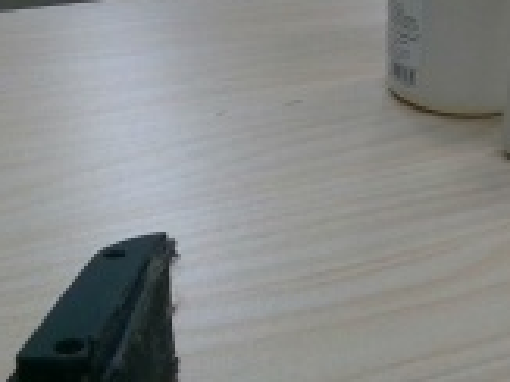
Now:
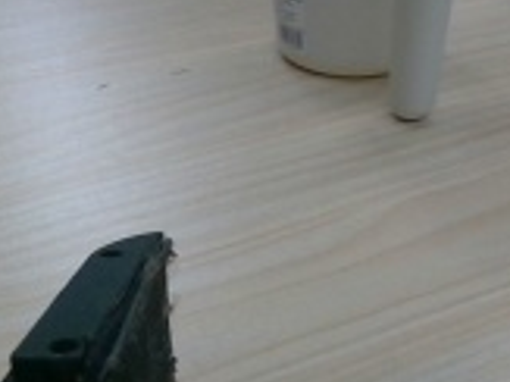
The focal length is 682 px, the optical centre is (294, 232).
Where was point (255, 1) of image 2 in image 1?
[361, 40]
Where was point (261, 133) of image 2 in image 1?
[374, 163]
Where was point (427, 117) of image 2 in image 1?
out of view
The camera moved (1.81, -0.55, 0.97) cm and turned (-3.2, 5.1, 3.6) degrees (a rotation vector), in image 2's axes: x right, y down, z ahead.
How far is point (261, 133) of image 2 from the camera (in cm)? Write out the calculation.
Same point in image 1: (374, 163)
Lens distortion: small
Without the rotation = (374, 163) rotated by (3.2, -5.1, -3.6) degrees = (308, 122)
Disparity in x = 308 − 261 = 47 px
Pixels from centre = 308 − 294 = 14 px
Depth = (focal length × move right − pixels from centre × move ahead) ÷ disparity = (682 × 1.81 − 14 × 0.97) ÷ 47 = (1234.42 − 13.58) ÷ 47 = 1220.84 ÷ 47 = 26.0 cm
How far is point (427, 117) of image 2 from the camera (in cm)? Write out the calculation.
Same point in image 1: out of view, so can't triangulate
Estimated depth ≈ 26.1 cm
